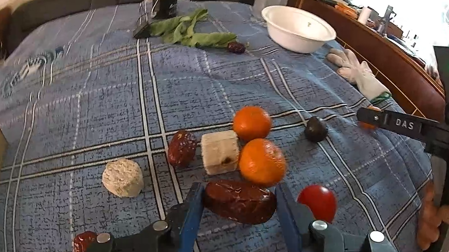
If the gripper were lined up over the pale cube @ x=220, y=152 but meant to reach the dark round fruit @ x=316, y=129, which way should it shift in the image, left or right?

right

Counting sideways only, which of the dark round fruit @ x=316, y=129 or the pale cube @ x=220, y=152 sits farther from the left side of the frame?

the dark round fruit

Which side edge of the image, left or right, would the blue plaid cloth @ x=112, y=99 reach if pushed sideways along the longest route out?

right

